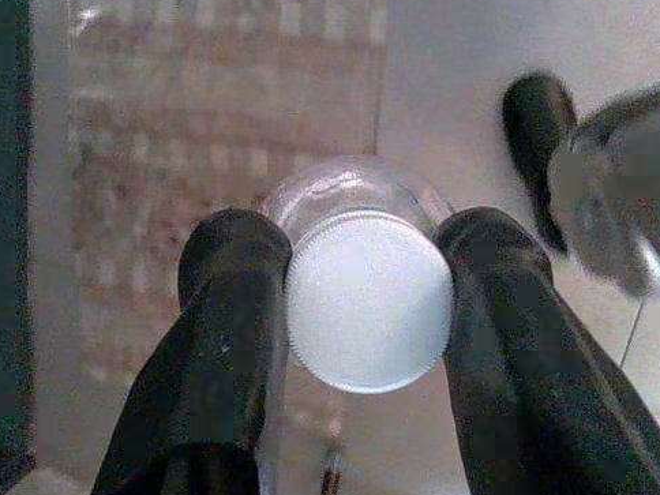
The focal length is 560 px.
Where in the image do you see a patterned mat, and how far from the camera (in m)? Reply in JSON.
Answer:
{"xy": [213, 97], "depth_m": 0.654}

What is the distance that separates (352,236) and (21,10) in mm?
739

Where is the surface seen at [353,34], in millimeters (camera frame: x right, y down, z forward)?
(27, -233, 597)

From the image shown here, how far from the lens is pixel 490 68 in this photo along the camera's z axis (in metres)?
0.578

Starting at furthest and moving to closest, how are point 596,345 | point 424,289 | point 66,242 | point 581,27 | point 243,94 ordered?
point 66,242
point 243,94
point 581,27
point 424,289
point 596,345

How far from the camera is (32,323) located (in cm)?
81.5

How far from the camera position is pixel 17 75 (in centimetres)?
67.7

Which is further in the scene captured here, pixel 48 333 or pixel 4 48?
pixel 48 333

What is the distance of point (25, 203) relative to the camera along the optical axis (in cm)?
74.4

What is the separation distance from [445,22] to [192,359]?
58.6 cm

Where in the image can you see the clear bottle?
[368,288]

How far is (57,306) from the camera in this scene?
2.620 ft

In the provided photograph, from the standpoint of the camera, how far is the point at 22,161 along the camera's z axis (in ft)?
2.359

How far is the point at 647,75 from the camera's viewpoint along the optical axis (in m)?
0.549

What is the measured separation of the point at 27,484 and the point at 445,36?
2.893 feet

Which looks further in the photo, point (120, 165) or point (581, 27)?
point (120, 165)

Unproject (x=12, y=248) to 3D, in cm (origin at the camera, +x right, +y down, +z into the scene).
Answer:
(-42.9, 0.1, 75.0)

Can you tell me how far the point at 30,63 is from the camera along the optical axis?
687 millimetres

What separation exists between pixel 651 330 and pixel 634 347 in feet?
0.086
